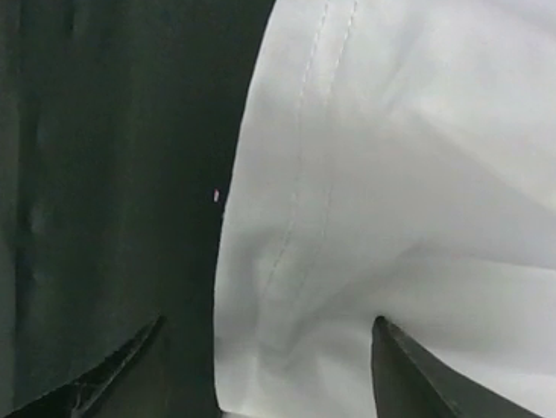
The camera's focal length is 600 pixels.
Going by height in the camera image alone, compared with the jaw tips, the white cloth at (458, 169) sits higher.
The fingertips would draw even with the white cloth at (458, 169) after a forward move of 3.5 centimetres.
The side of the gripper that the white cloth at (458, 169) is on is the right.
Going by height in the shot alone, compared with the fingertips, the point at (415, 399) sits lower.
